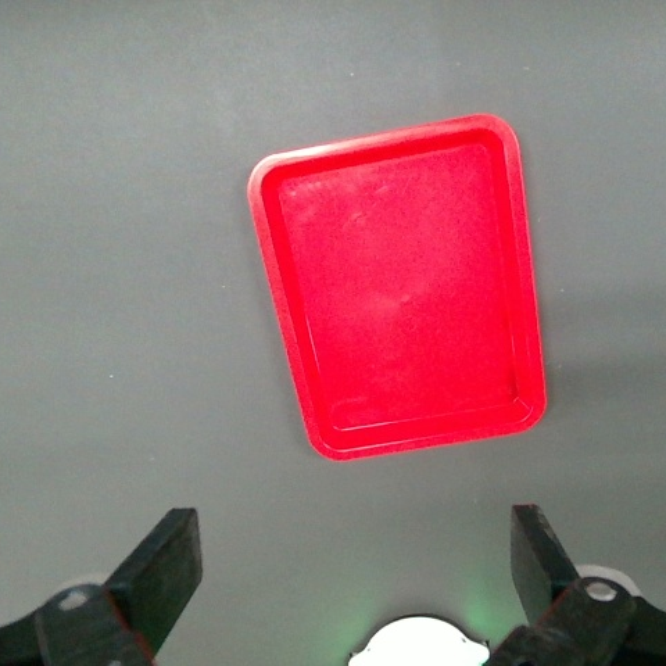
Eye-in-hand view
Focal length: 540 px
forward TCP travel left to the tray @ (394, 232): 40.7 centimetres.
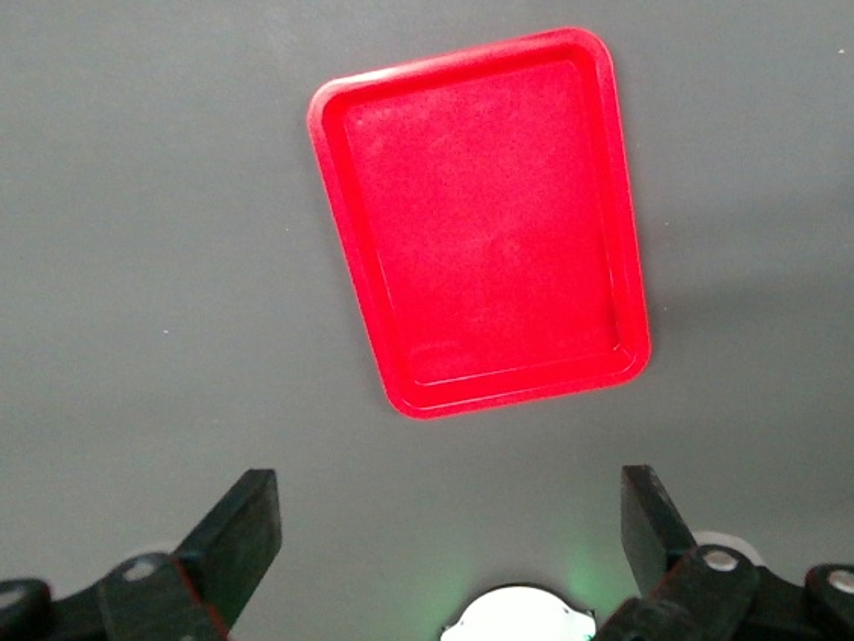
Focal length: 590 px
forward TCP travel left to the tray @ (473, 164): 39.0 centimetres.
